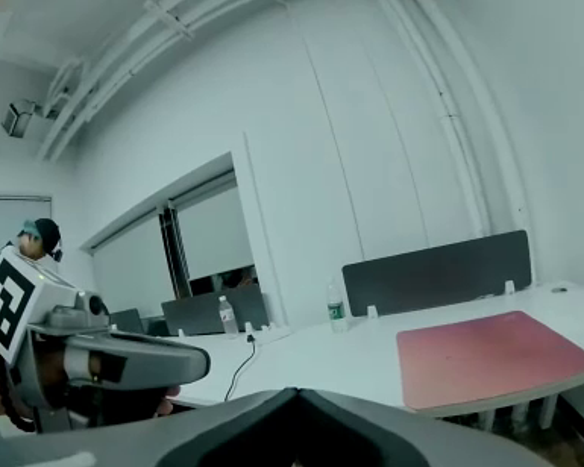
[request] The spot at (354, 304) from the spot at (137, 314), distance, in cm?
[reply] 161.3 cm.
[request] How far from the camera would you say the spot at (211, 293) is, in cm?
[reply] 121.7 cm.
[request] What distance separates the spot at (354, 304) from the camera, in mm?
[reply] 933 mm.
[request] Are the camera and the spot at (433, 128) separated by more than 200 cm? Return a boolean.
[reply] False
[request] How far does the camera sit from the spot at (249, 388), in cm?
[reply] 53.7 cm.
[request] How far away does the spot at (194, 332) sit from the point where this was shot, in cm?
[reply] 127.6 cm.
